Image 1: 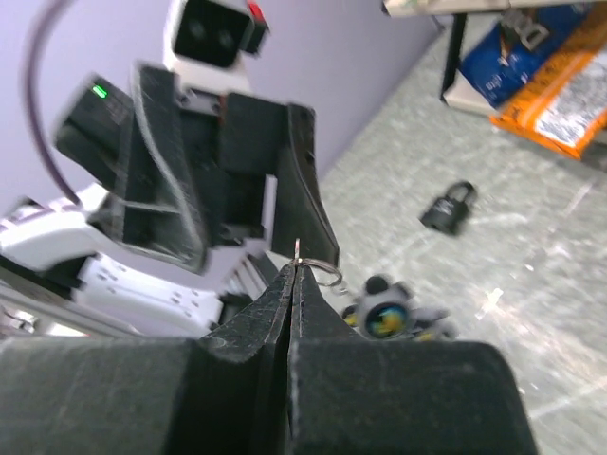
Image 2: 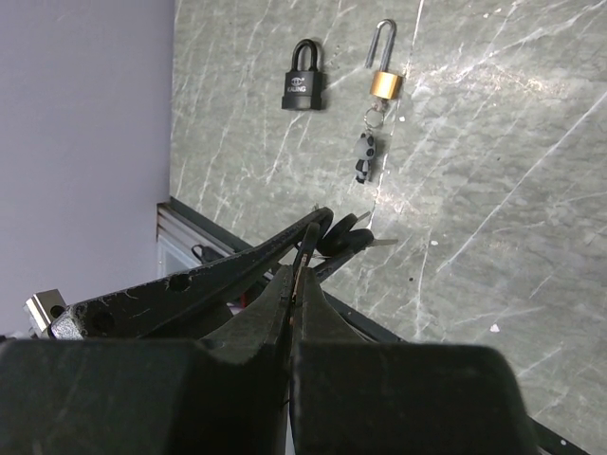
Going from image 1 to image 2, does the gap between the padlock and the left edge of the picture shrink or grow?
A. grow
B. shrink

B

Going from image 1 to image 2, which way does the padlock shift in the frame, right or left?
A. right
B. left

B

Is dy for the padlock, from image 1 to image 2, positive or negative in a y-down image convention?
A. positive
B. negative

B

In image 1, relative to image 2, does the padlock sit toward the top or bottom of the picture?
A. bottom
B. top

A

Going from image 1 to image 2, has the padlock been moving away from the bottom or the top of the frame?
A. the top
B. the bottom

B

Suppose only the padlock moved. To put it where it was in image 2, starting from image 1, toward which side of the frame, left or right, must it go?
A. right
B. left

B

